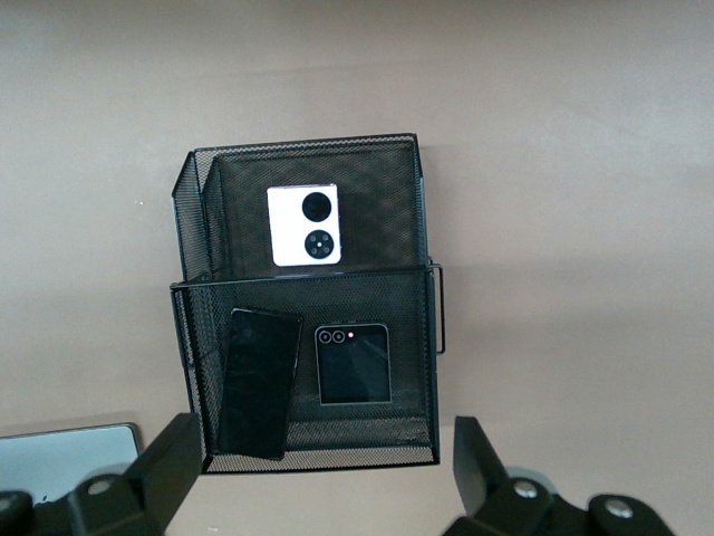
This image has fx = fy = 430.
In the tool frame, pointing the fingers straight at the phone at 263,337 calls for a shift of 0.082 meters left and 0.039 meters down.
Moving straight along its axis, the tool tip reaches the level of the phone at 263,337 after 0.265 meters.
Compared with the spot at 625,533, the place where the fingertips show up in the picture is higher.
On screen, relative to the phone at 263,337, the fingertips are lower.
